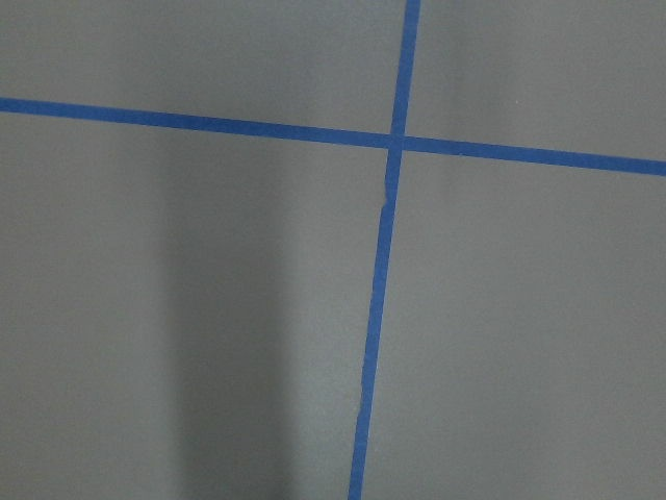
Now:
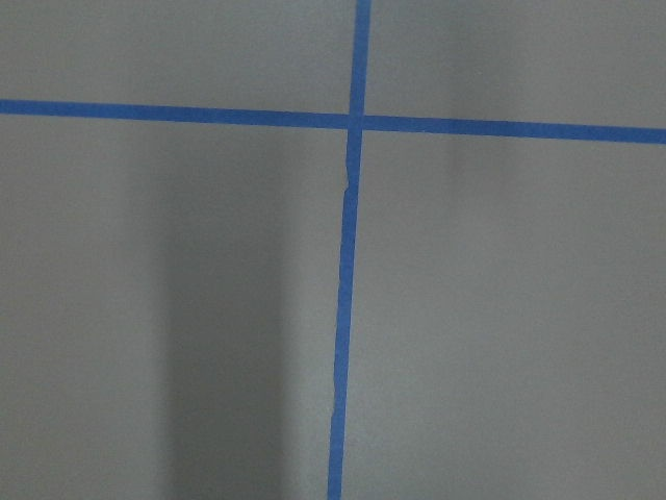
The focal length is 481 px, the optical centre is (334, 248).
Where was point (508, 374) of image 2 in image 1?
[524, 384]
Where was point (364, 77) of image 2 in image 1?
[407, 100]
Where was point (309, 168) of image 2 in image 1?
[350, 183]
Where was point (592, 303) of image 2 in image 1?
[607, 322]
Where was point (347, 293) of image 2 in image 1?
[378, 302]
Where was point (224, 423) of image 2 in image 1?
[256, 418]
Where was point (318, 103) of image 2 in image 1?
[362, 122]
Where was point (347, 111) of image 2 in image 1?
[387, 132]
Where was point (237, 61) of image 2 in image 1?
[286, 78]
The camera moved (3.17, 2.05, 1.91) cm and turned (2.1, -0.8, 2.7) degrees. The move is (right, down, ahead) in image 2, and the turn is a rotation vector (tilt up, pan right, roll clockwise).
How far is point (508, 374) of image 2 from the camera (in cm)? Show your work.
In image 1: (524, 384)
Lens distortion: small
Without the rotation = (524, 384) rotated by (-2.1, 0.8, -2.7) degrees = (541, 395)
Parallax in x = 541 - 508 = 33 px
Pixels from centre = 541 - 334 = 207 px
Depth = (focal length * move right - pixels from centre * move ahead) / parallax = (481 * 3.17 - 207 * 1.91) / 33 = (1524.77 - 395.37) / 33 = 1129.4 / 33 = 34.2 cm
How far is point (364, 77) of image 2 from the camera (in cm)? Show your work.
In image 1: (407, 100)
Lens distortion: small
Without the rotation = (407, 100) rotated by (-2.1, 0.8, -2.7) degrees = (406, 115)
Parallax in x = 406 - 364 = 42 px
Pixels from centre = 406 - 334 = 72 px
Depth = (focal length * move right - pixels from centre * move ahead) / parallax = (481 * 3.17 - 72 * 1.91) / 42 = (1524.77 - 137.52) / 42 = 1387.25 / 42 = 33.0 cm
